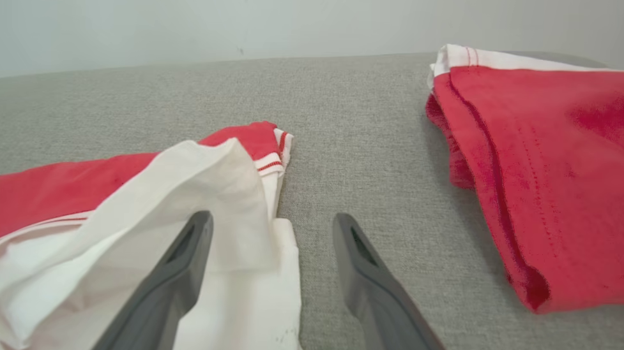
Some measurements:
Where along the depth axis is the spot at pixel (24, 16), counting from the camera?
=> 53.4 cm or so.
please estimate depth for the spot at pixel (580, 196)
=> Looks like 13.5 cm.
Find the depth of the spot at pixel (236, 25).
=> Looks like 54.7 cm.
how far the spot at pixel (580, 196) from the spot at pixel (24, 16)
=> About 83.8 cm apart.
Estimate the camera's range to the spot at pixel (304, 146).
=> It's 20.7 cm away.
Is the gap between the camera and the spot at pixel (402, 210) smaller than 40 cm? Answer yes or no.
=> yes
